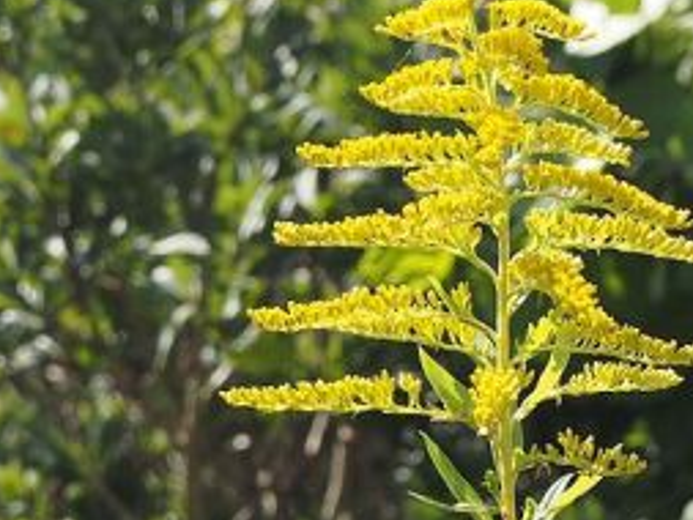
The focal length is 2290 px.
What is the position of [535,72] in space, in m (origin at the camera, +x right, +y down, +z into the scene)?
(0.11, -0.11, 1.39)

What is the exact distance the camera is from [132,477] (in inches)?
166

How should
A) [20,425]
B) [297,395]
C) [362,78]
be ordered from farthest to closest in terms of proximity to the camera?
[20,425]
[362,78]
[297,395]

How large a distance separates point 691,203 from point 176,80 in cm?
99

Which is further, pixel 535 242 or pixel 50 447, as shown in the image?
pixel 50 447

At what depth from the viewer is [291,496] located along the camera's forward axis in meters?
4.47

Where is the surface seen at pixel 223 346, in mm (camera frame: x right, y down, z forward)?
(-202, 142, 3767)

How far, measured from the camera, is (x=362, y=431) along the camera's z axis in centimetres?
426

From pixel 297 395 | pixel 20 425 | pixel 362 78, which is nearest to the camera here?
pixel 297 395

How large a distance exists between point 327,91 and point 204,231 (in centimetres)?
33

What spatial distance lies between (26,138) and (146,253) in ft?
1.03

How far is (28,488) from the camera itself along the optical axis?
4.08 meters

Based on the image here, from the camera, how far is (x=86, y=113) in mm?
3901

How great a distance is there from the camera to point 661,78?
137 inches

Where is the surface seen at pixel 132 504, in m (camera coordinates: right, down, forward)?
(-0.39, 0.45, 4.22)

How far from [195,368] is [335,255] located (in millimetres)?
308

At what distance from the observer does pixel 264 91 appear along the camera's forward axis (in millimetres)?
4009

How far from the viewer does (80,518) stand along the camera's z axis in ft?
13.8

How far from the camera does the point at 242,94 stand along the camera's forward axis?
3.93 metres

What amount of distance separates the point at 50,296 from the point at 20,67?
50 cm

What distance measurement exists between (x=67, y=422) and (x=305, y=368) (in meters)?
0.70

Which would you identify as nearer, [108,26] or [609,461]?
[609,461]

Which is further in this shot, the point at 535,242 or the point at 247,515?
the point at 247,515
